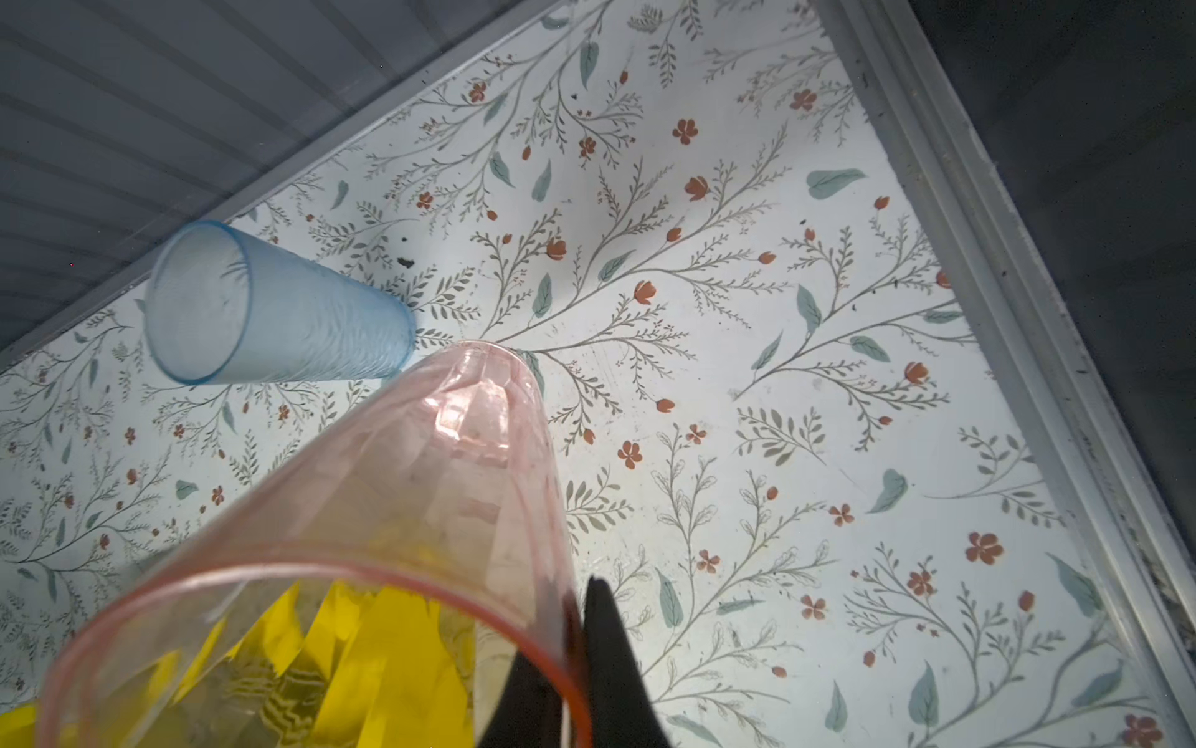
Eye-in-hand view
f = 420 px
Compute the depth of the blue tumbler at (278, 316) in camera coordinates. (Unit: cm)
22.4 centimetres.

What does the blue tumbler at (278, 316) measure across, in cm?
Around 7.3 centimetres across.

